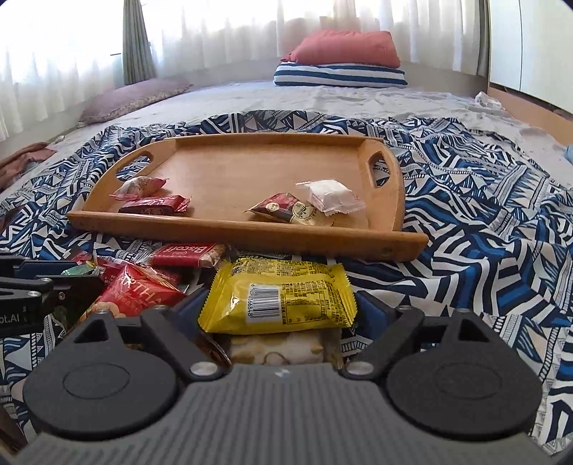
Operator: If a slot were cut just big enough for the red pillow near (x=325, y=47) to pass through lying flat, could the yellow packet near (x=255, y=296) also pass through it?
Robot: Yes.
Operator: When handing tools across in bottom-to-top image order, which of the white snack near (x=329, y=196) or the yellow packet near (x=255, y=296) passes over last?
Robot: The white snack.
